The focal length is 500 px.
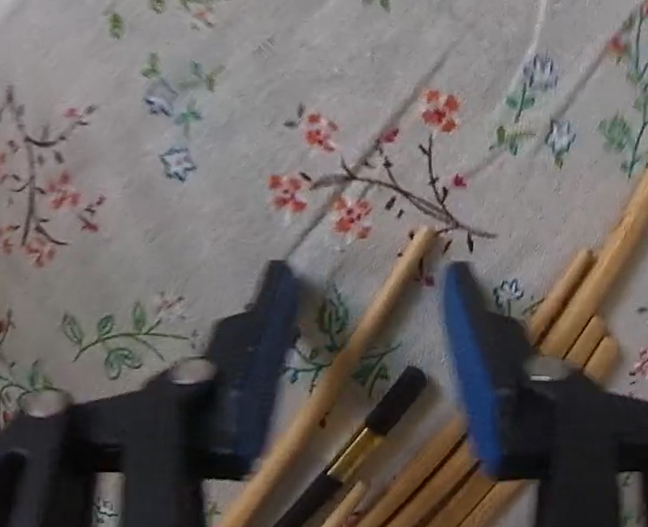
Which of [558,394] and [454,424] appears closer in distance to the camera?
[558,394]

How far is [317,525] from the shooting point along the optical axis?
0.144 m

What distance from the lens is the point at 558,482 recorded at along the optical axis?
0.061 metres

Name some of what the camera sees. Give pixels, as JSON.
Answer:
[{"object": "gold band", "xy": [354, 456]}]

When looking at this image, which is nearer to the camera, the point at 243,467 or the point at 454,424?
the point at 243,467

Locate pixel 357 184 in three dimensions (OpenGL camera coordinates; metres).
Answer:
(0.008, 0.020, -0.123)

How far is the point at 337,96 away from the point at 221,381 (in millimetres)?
74

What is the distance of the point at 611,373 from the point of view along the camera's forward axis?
0.131m

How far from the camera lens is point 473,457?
0.441ft

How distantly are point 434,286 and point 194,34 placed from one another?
0.092 metres

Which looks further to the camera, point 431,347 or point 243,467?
point 431,347

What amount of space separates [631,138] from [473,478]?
0.357 feet

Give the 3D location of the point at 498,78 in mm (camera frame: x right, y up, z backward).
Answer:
(45, 46, -115)

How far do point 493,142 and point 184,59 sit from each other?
0.084 m

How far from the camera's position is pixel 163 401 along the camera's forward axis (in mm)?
81

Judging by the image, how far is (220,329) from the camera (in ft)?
0.330

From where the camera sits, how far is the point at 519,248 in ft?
0.408

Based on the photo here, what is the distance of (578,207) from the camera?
12.1cm
